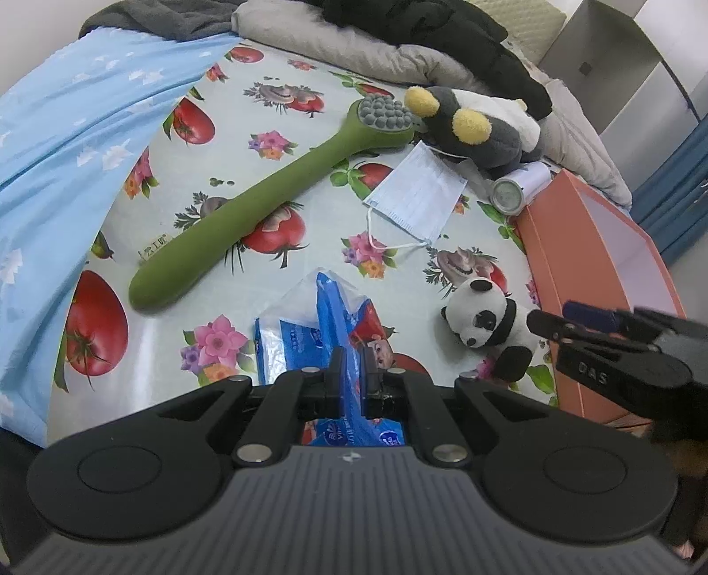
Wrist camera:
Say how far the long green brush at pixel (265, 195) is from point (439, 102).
Approx. 327 millimetres.
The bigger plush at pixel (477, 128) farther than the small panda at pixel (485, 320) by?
Approx. 130 millimetres.
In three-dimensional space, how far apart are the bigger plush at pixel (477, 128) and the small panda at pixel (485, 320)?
Approx. 279 millimetres.
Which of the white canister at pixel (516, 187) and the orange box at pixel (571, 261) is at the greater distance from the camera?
The white canister.
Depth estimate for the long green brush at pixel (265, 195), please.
Approx. 293 millimetres.
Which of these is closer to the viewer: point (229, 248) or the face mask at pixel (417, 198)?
Point (229, 248).
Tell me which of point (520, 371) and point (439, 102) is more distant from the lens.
Point (439, 102).
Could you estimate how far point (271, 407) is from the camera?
Approx. 78 millimetres.
